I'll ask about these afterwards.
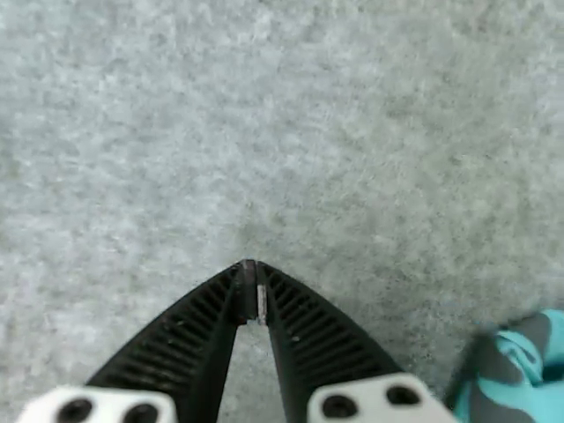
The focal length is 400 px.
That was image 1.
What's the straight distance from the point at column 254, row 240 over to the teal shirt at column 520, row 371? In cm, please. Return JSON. {"result_cm": 9.1}
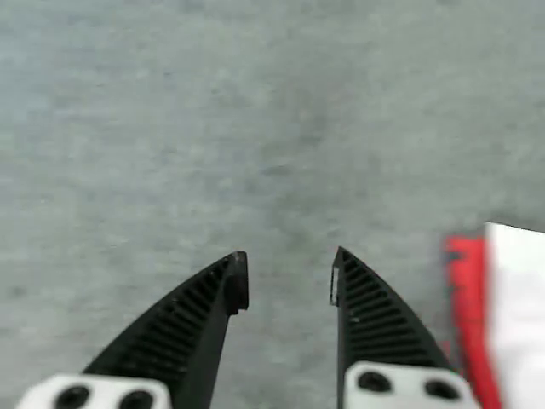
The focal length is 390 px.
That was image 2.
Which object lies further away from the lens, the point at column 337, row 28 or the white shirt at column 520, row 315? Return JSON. {"result": "point at column 337, row 28"}
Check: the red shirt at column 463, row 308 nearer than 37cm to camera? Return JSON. {"result": true}
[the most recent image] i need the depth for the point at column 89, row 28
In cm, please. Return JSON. {"result_cm": 27.0}
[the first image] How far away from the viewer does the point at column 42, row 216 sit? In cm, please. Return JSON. {"result_cm": 11.0}
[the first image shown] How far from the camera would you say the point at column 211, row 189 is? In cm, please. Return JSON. {"result_cm": 11.4}
